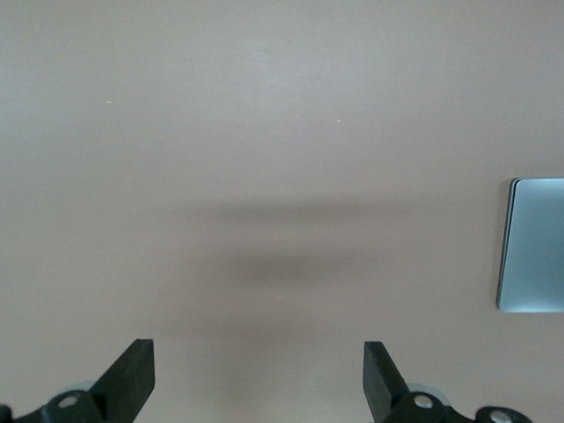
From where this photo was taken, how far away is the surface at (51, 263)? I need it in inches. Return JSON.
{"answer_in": 22.1}

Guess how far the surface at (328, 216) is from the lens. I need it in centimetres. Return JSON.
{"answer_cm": 52.9}

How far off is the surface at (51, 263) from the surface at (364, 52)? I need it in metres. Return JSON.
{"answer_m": 0.568}

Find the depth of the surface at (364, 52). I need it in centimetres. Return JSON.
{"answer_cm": 47.8}

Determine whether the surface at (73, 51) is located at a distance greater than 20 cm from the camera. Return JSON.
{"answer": true}

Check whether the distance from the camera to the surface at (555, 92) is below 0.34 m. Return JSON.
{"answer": false}

